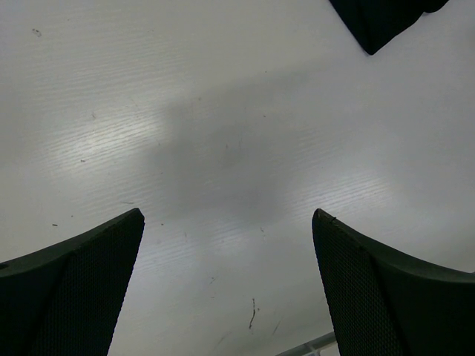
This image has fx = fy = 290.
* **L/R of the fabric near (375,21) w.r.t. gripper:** Right.
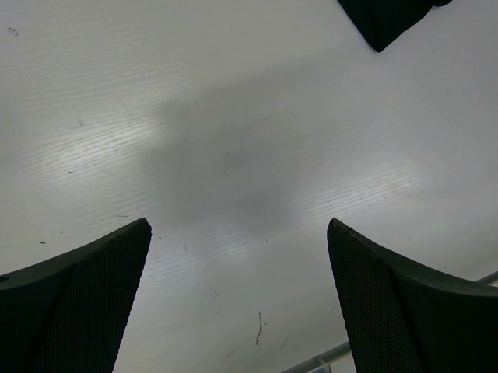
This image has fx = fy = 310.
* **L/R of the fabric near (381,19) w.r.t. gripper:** Right.
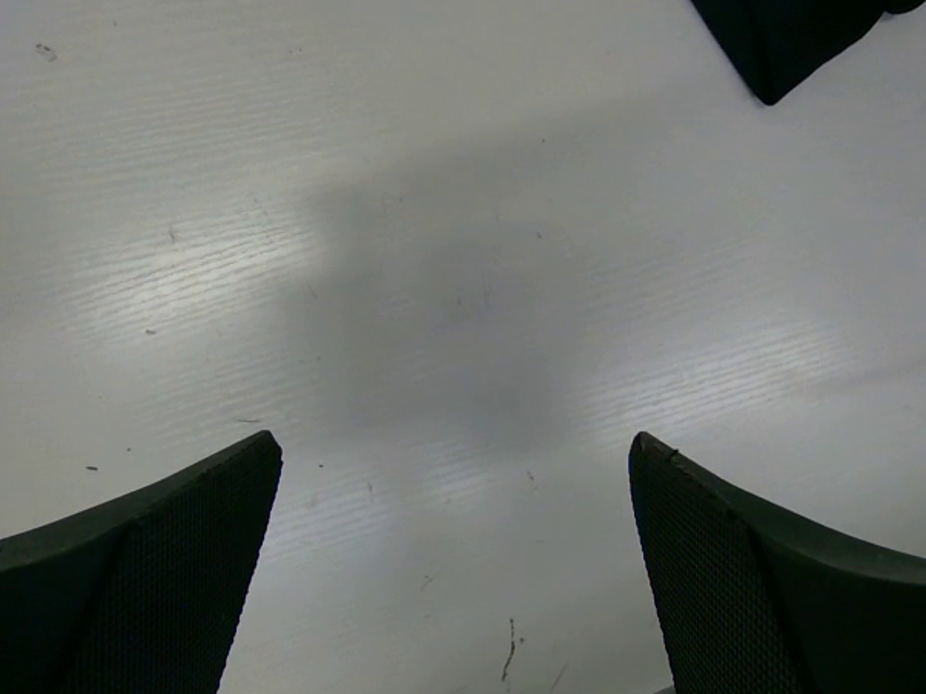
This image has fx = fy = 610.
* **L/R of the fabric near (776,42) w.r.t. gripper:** Right.
